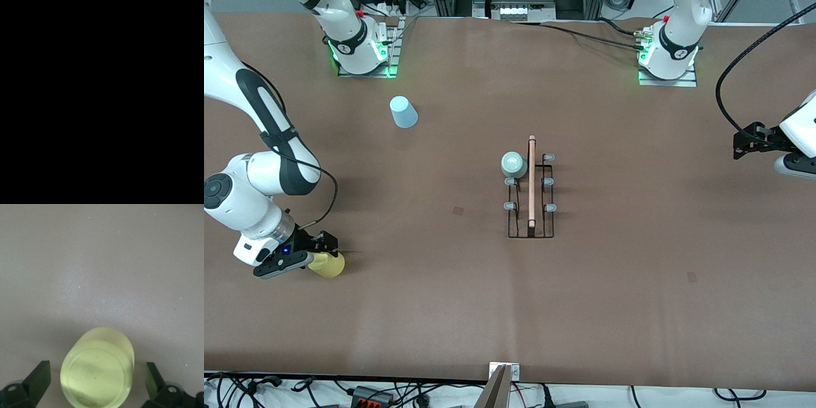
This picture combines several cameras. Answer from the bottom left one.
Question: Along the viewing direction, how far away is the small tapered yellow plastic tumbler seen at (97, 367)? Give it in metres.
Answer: 0.118 metres

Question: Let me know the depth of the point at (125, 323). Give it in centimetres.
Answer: 20.4 centimetres

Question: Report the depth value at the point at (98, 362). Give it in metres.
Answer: 0.119 metres

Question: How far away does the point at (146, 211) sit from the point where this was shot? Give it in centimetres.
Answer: 22.0 centimetres

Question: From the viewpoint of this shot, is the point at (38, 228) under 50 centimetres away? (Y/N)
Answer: Y

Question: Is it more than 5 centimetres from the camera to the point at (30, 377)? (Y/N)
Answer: Y

